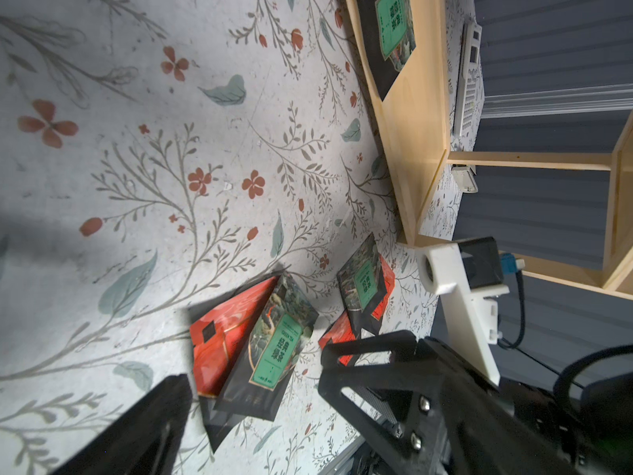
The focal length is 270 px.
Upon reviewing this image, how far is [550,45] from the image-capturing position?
0.55m

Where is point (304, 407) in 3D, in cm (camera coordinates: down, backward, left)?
(15.9, -26.7, 1.3)

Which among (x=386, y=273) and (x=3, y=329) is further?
(x=386, y=273)

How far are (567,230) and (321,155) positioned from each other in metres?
0.71

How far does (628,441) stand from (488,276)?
99 millimetres

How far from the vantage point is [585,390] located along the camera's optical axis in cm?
18.1

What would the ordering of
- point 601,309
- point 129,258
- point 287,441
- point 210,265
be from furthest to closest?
point 601,309 → point 287,441 → point 210,265 → point 129,258

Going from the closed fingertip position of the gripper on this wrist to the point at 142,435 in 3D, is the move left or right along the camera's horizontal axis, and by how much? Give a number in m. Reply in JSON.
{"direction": "left", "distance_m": 0.045}

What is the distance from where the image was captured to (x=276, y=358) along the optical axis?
20.2cm

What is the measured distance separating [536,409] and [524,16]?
64.0cm

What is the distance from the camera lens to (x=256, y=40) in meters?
0.15

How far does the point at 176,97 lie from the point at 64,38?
3.9 centimetres

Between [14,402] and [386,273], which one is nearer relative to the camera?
[14,402]

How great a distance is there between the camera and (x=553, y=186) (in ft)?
2.15

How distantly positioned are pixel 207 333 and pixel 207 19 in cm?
15.5

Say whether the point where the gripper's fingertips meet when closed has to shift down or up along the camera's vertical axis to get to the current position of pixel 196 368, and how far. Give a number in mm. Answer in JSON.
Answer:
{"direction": "down", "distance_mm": 21}

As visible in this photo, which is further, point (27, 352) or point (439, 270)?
point (439, 270)

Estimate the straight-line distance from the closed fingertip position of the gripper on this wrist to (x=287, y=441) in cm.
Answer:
20.6

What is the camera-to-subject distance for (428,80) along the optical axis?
0.31 meters

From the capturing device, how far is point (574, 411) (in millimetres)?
179

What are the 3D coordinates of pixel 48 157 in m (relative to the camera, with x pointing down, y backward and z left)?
(-0.027, -0.094, 0.097)

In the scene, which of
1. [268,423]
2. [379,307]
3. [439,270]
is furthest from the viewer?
[379,307]

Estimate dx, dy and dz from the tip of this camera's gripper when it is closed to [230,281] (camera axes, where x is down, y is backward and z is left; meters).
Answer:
(-0.024, -0.072, 0.053)

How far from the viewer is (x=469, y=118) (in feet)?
1.76

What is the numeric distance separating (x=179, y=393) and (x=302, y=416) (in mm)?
214

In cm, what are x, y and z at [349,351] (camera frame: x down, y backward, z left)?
(9.0, -22.6, -2.8)

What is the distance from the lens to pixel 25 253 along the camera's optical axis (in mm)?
94
